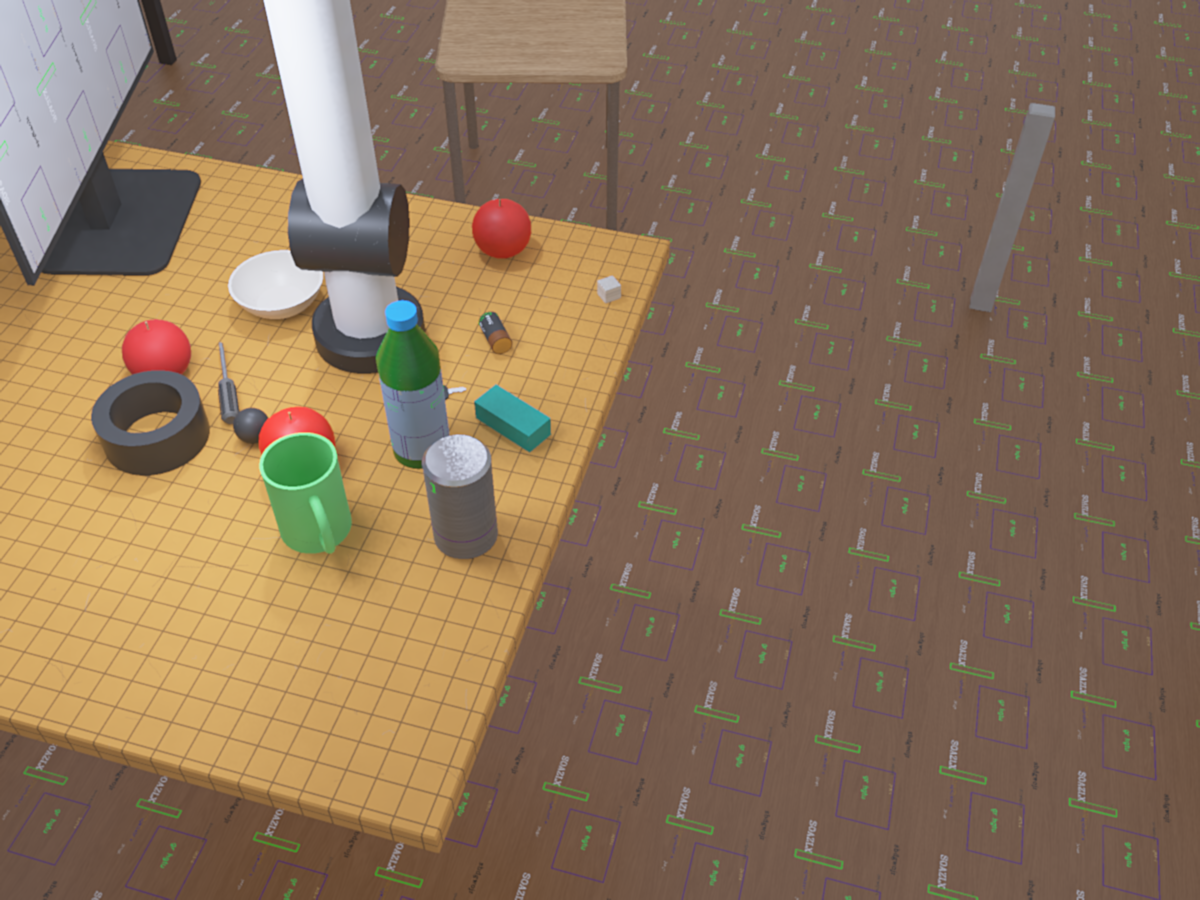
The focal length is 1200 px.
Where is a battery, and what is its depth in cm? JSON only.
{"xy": [495, 332], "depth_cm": 140.4}
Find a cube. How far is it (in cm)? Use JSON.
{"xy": [609, 289], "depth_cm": 146.5}
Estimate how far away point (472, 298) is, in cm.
148.4
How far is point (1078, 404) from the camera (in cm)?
266.0
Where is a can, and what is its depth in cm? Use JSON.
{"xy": [461, 496], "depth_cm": 113.5}
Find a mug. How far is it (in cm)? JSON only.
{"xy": [309, 504], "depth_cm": 116.2}
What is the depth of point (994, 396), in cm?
267.5
